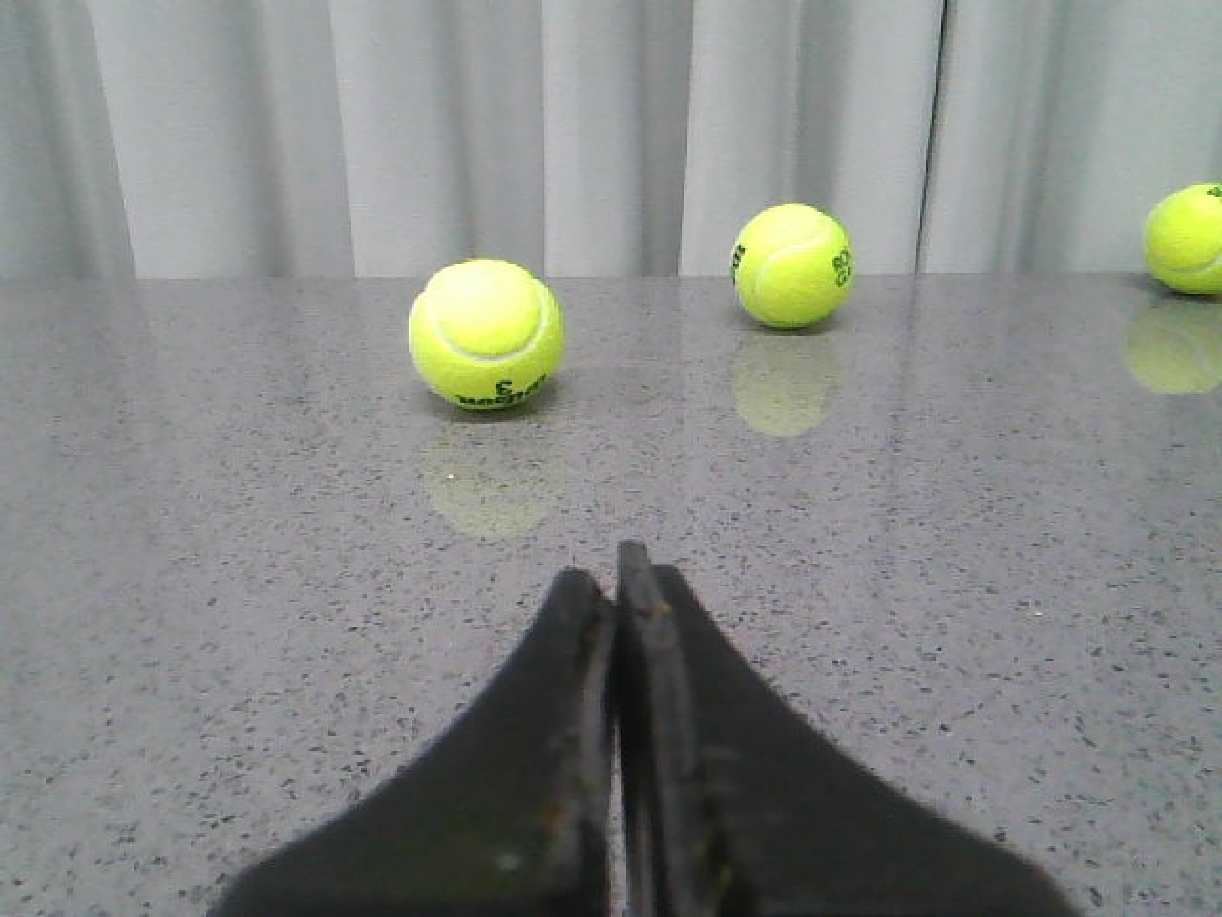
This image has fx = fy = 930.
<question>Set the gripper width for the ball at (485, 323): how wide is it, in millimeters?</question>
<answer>67 mm</answer>
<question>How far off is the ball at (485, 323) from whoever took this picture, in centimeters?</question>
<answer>40.1 cm</answer>
